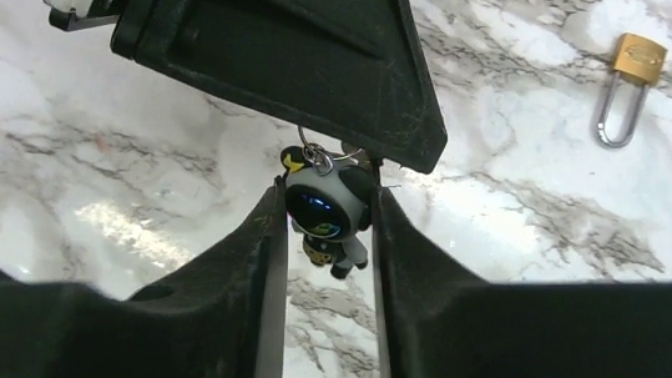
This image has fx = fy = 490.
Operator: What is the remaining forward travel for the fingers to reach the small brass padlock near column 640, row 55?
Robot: 0.16 m
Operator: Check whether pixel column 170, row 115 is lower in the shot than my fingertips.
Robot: Nope
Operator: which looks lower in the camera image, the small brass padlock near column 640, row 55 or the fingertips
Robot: The fingertips
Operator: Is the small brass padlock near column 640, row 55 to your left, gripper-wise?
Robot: Nope
